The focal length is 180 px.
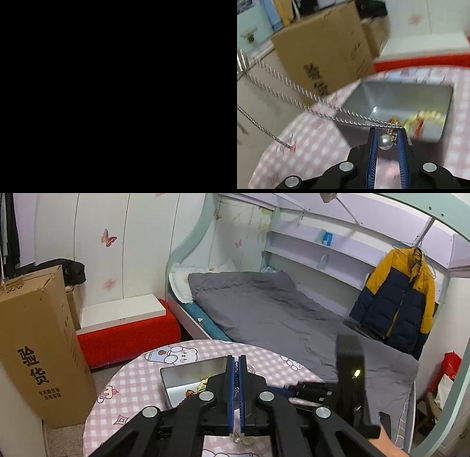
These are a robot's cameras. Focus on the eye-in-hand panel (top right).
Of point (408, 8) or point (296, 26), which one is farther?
point (408, 8)

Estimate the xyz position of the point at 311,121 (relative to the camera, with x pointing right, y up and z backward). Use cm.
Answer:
(-8.6, -5.4, -35.7)

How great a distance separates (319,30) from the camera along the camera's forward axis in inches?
30.56

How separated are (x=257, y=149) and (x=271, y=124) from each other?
17.4cm

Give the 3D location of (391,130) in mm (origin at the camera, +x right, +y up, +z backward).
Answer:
(27, -26, -126)

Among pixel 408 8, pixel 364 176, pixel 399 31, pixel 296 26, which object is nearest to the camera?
pixel 364 176

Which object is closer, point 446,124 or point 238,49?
point 446,124

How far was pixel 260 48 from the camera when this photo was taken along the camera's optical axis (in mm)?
991

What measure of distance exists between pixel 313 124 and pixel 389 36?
1249 millimetres

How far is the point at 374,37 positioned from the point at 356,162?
3.713 ft

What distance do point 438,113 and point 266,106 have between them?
94.9cm

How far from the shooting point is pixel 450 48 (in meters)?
0.987

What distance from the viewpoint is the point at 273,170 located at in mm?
281

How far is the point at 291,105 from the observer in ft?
3.659

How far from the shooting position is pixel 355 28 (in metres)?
0.951

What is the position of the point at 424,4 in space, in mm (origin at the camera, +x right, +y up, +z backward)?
(504, 680, -1133)

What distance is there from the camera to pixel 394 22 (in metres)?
1.313

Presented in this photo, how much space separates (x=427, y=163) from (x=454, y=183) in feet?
0.062

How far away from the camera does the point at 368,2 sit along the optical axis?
104.7 cm

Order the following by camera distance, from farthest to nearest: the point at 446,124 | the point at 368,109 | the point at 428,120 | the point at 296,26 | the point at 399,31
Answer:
the point at 399,31 > the point at 296,26 > the point at 368,109 > the point at 428,120 > the point at 446,124

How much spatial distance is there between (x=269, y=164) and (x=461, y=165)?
32.1 cm

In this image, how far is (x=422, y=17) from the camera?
1201mm

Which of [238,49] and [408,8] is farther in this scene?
[408,8]
